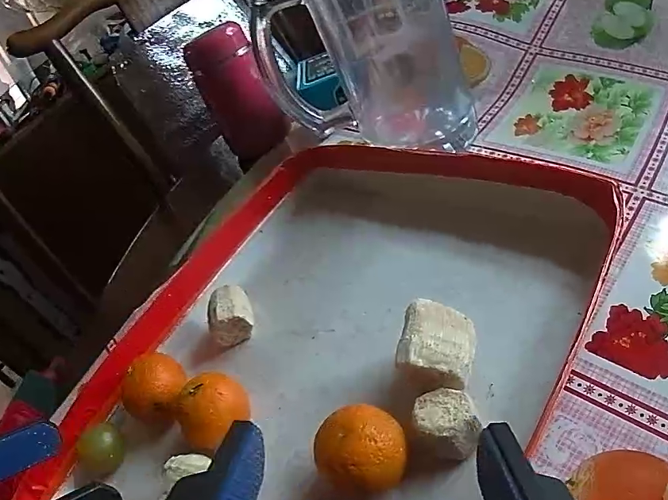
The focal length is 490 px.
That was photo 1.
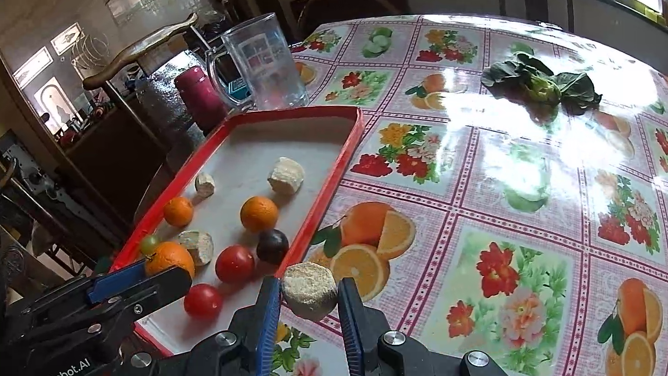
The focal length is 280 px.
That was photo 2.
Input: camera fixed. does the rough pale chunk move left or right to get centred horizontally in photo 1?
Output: right
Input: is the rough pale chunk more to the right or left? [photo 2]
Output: left
